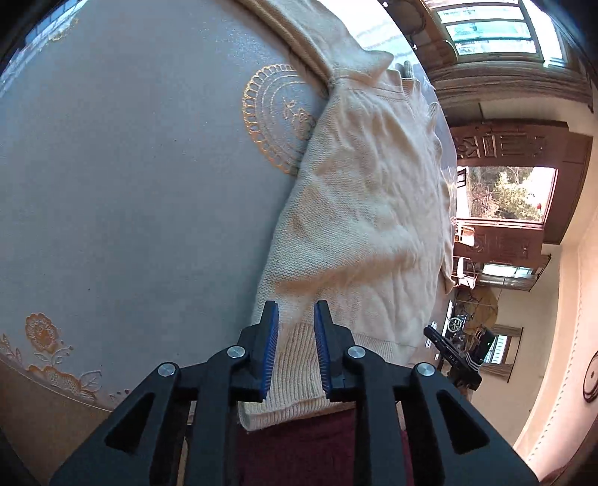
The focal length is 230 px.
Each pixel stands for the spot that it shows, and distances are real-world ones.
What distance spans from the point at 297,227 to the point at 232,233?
0.155 ft

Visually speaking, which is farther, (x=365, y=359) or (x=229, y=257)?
(x=229, y=257)

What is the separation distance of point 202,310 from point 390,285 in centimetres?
22.4

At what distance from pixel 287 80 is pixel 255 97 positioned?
41 mm

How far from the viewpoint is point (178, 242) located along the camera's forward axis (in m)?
0.111

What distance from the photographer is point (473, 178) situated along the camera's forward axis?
280.2 centimetres

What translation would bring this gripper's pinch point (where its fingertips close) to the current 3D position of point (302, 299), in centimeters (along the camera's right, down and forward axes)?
(0.6, 0.1, 3.4)

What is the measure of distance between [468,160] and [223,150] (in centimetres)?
339.1

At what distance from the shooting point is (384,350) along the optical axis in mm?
273

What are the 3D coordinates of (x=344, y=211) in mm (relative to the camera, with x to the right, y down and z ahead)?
(43, -33, 193)

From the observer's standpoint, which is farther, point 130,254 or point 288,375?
point 288,375

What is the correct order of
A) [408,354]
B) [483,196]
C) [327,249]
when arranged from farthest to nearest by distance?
1. [483,196]
2. [408,354]
3. [327,249]

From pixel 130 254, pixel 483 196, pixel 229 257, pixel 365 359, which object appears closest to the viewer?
pixel 365 359

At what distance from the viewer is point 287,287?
0.498 feet

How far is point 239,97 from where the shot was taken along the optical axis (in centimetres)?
12.3

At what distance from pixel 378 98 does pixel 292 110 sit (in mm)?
165

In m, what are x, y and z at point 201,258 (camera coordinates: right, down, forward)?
(-0.052, 0.004, 0.120)

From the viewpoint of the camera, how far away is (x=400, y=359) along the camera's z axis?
32.4 cm

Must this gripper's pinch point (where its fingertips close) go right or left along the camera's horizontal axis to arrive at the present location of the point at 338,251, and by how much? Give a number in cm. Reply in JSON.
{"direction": "right", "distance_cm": 3.5}

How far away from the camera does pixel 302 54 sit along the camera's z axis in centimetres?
14.8

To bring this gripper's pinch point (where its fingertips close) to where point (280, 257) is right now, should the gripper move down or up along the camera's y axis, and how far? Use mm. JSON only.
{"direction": "up", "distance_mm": 30}

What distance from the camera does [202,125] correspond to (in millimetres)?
111

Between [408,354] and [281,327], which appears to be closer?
[281,327]

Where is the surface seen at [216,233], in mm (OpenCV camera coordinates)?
(-44, -9, 126)

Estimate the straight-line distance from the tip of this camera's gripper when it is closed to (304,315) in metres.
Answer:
0.040

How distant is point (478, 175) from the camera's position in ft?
8.843

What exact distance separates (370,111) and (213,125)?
0.192 meters
